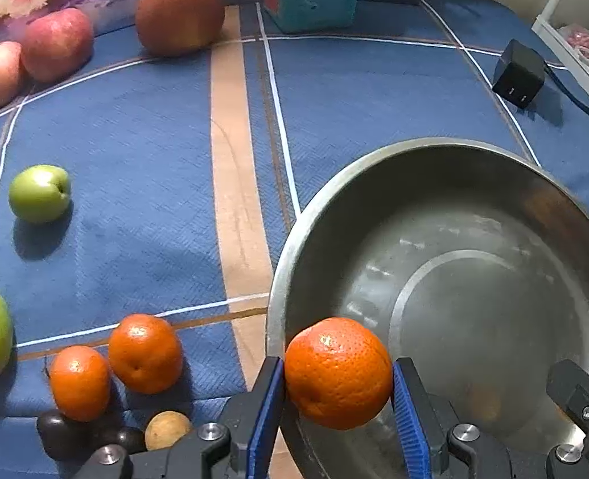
Along the camera's viewing axis, the desk seen at (146, 146) is 21.0 centimetres out.
From the lens, the surface at (509, 242) is about 19.2 centimetres away.
Along the optical axis, the surface at (155, 99) is offset behind the round orange tangerine seen at (338, 372) by 13.1 centimetres.
Comparing the surface at (575, 46) with the surface at (196, 265), the nearer to the camera is the surface at (196, 265).
The distance from the camera to the surface at (390, 75) is 25.1 centimetres.
The surface at (56, 207) is at a depth of 17.5 centimetres.
